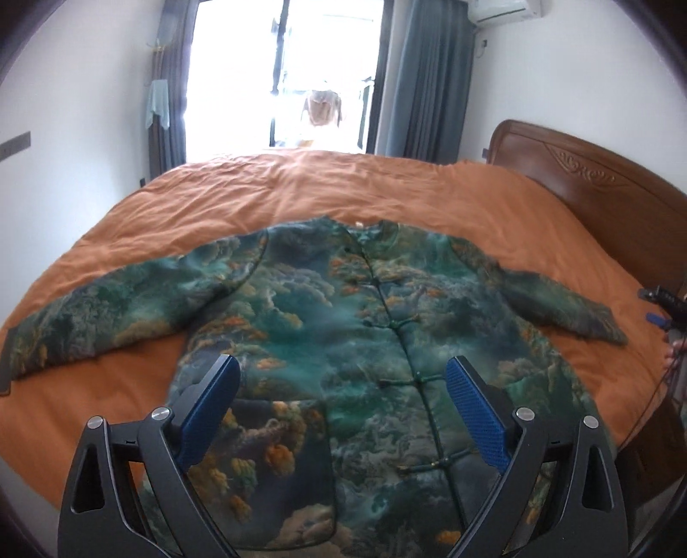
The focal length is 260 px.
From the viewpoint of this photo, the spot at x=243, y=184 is 76.4 centimeters away.
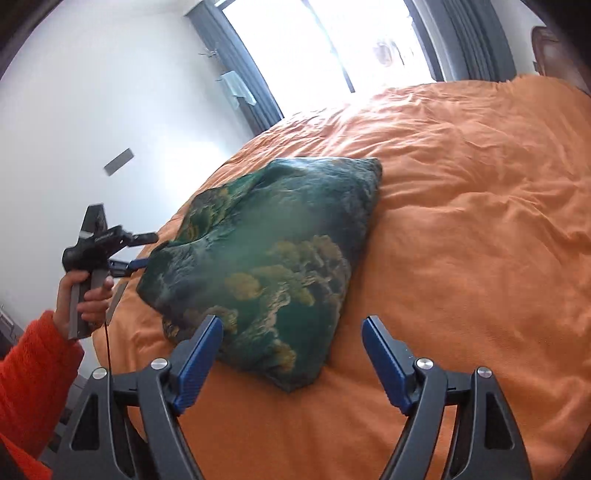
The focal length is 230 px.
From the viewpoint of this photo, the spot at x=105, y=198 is 124.1 centimeters away.
